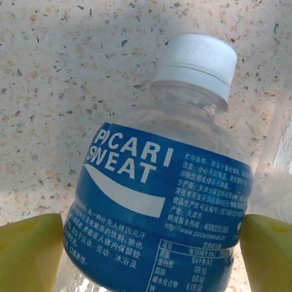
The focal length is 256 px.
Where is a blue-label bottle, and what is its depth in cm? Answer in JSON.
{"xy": [161, 200], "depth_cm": 7.6}
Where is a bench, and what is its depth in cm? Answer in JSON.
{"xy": [36, 75], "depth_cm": 13.6}
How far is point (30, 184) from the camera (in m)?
0.131
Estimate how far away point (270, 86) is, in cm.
14.0
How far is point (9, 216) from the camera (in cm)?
12.9
